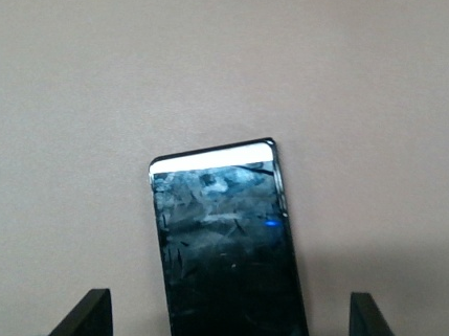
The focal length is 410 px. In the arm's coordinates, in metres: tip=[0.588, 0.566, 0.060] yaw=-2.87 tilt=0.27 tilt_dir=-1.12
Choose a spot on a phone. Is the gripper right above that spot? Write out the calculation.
Phone: pixel (236, 310)
Going straight down, the gripper lands at: (244, 282)
Error right in the image ≈ -0.005 m
Error up in the image ≈ -0.014 m
Image right, in the arm's axes = (cos(yaw), sin(yaw)) = (cos(-2.87), sin(-2.87)) = (-0.963, -0.268)
Image up, in the arm's axes = (-sin(yaw), cos(yaw)) = (0.268, -0.963)
Move = error right × image right + error up × image up = -0.005 × (-0.963, -0.268) + (-0.014) × (0.268, -0.963) = (0.001, 0.015) m
Target = tip + move = (0.588, 0.566) + (0.001, 0.015) = (0.589, 0.581) m
Distance to move = √(0.001² + 0.015²) = 0.015 m
Lined up (within 0.02 m)? 0.015 < 0.02, so yes
